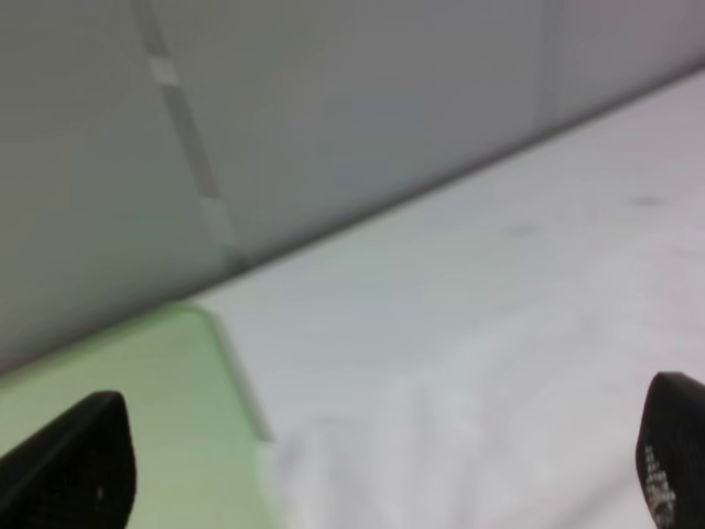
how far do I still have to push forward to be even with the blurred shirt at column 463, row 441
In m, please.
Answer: 0.263 meters
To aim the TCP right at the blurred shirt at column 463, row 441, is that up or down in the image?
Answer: down
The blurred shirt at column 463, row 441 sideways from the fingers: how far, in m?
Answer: right: 0.066 meters
